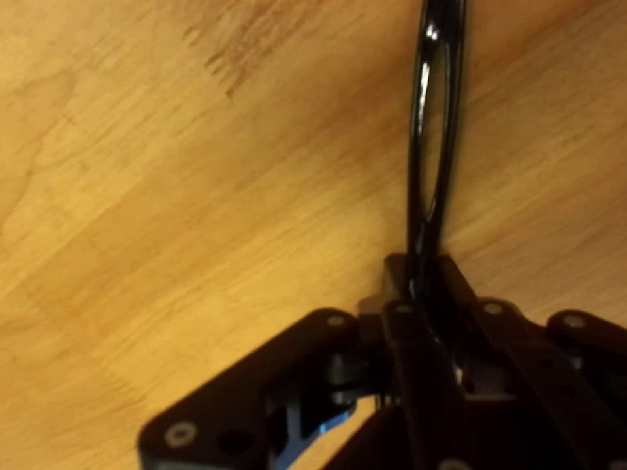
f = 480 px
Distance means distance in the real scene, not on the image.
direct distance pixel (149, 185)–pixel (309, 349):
8.8 centimetres
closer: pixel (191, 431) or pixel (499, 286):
pixel (191, 431)
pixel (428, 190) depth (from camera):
15.8 centimetres
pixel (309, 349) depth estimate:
10.9 centimetres
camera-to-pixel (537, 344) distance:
10.2 centimetres
